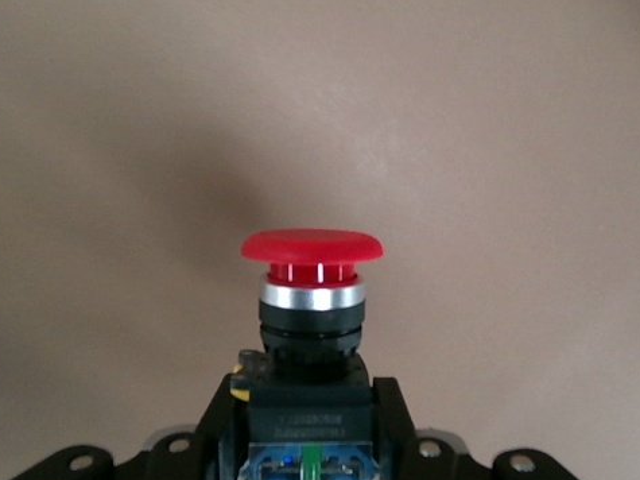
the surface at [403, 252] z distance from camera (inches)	14
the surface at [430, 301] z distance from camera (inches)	14
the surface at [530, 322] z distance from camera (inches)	15
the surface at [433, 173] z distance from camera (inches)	13
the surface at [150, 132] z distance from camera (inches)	13
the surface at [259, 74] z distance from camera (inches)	13
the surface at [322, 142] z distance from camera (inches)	13
